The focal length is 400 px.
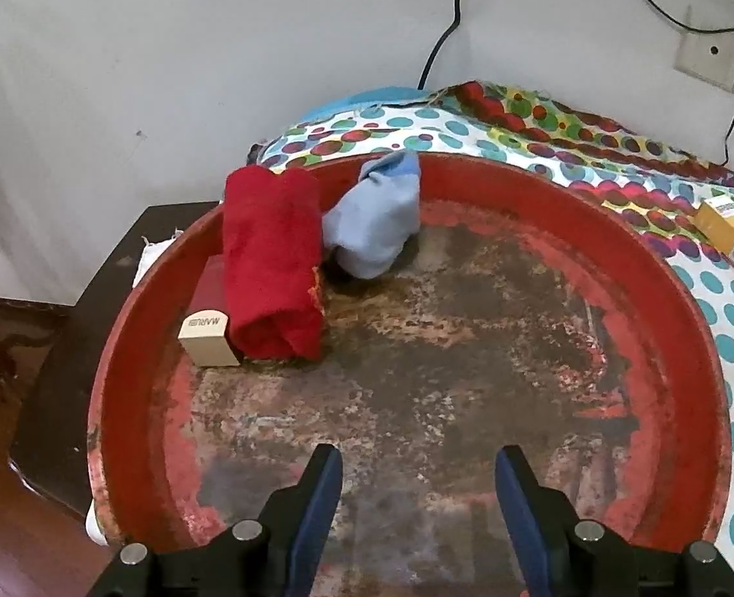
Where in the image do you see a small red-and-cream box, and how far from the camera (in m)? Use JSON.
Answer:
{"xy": [207, 330], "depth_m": 0.191}

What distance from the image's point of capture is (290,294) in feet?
0.60

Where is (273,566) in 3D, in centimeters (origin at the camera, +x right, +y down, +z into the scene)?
(-2.0, 5.2, 6.5)

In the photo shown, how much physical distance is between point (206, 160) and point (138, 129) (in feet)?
0.47

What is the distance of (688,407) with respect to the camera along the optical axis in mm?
150

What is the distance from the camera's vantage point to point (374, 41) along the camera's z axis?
0.39 meters

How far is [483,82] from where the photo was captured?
1.181ft

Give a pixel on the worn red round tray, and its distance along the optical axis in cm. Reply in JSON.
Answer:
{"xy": [684, 314], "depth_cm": 16.7}

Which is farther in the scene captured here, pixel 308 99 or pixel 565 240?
pixel 308 99

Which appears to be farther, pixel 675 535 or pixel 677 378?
pixel 677 378

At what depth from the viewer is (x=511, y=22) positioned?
1.086ft

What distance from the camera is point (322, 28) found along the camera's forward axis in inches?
15.13

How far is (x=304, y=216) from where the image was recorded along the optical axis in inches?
7.81

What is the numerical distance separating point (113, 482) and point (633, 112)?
1.834 feet

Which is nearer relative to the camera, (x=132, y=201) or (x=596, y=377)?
(x=596, y=377)

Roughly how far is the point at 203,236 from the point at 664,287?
0.28 m

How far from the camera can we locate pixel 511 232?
0.873ft

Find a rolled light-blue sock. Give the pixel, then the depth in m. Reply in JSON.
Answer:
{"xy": [376, 223], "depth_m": 0.215}

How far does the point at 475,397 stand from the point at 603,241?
0.14m

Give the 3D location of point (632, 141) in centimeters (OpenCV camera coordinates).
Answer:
(29.7, -19.5, 36.3)

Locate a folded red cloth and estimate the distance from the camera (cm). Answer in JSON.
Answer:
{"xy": [272, 268], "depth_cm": 18.5}
